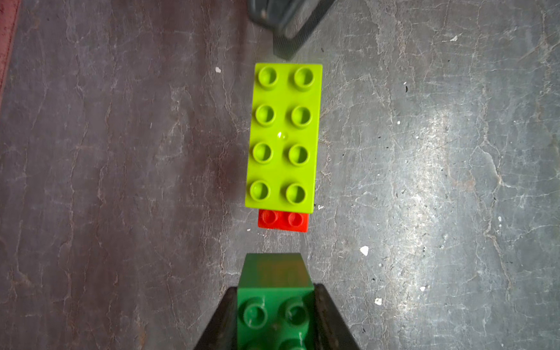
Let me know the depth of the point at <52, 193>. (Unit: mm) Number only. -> 260
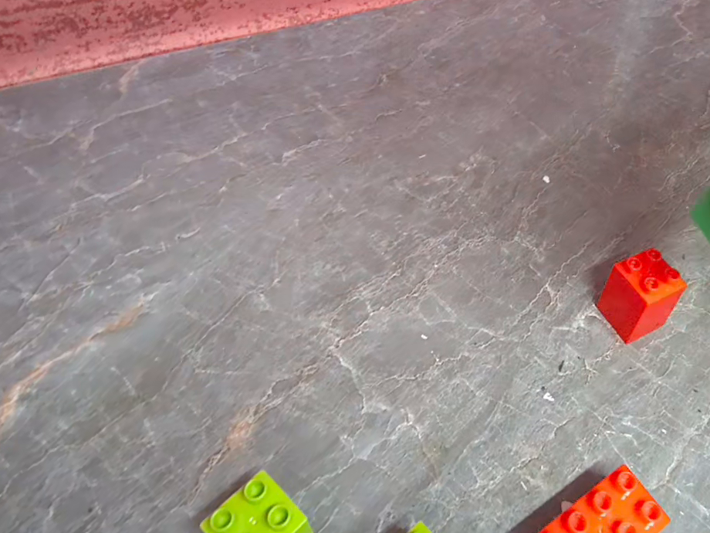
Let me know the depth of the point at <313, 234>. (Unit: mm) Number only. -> 368
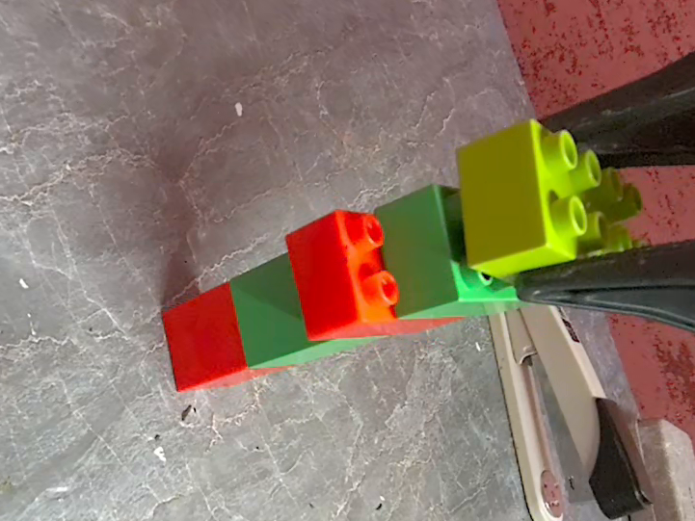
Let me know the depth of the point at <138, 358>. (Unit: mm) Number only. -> 241
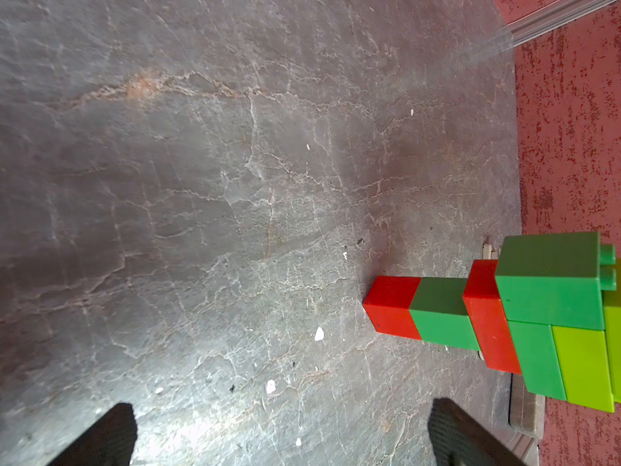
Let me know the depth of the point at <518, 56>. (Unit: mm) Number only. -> 710
